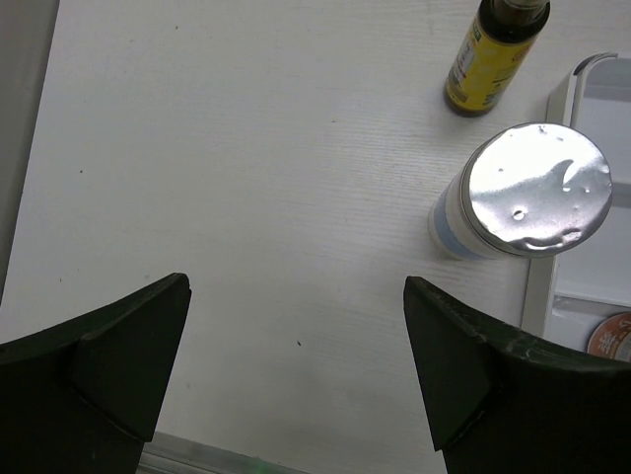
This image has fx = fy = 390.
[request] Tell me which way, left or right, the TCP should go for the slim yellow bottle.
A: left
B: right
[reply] B: right
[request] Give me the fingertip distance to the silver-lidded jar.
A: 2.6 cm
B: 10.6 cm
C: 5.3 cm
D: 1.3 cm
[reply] B: 10.6 cm
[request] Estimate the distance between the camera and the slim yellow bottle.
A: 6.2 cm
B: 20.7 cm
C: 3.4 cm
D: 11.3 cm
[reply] B: 20.7 cm
